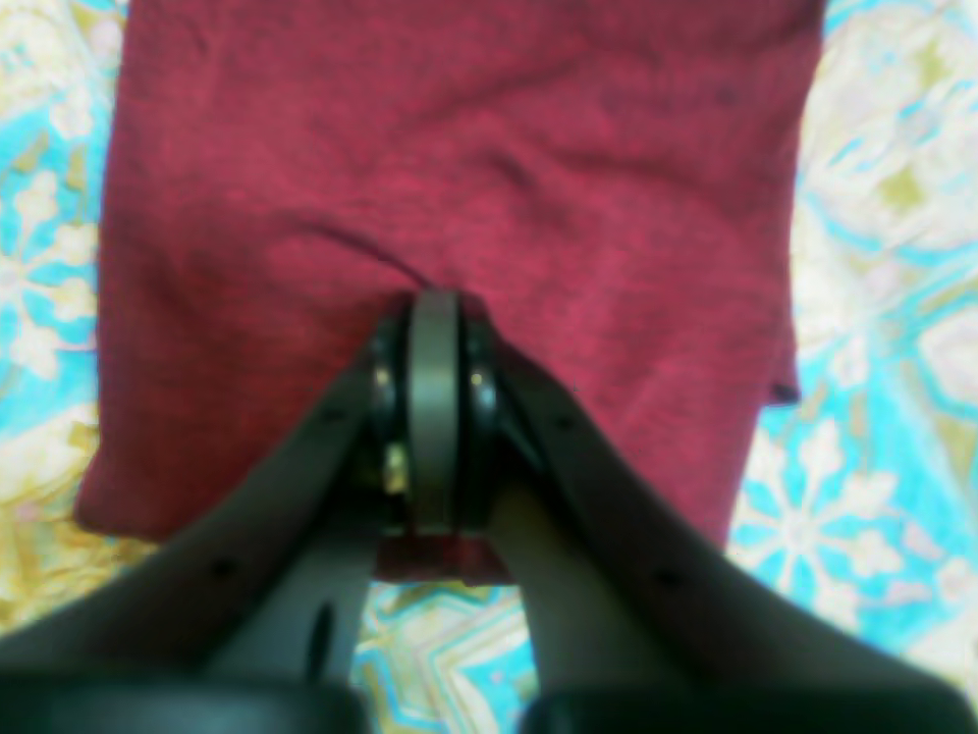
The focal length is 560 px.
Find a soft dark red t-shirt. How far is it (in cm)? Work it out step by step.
Location: (527, 151)
Edges: (99, 268), (788, 271)
Size in pixels = √((788 - 99)² + (271 - 268)²) = 689 px
True size ≈ 20.6 cm
Distance = focal length · true size / size in pixels = 560 · 20.6 / 689 = 16.7 cm
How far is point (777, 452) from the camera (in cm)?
16.5
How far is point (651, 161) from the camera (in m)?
0.169
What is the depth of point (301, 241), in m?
0.165
